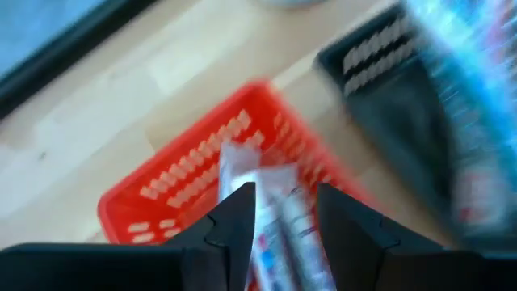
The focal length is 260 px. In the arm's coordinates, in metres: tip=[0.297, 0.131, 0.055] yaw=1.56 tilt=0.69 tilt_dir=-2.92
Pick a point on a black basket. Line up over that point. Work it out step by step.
Black basket: at (372, 65)
Where the gripper would land: (291, 202)
Error right in the image: about 0.052 m
Error up in the image: about 0.083 m
Image right, in the arm's axes = (cos(yaw), sin(yaw)) = (cos(1.56), sin(1.56)) = (0.011, 1.000)
Image up, in the arm's axes = (-sin(yaw), cos(yaw)) = (-1.000, 0.011)
Move = error right * image right + error up * image up = 0.052 * (0.011, 1.000) + 0.083 * (-1.000, 0.011) = (-0.082, 0.053) m
New position = tip + move = (0.297, 0.131) + (-0.082, 0.053) = (0.215, 0.184) m
Distance to move = sqrt((-0.082)^2 + 0.053^2) = 0.098 m
Lined up before moving (within 0.02 m)? 0.098 >= 0.02, so no
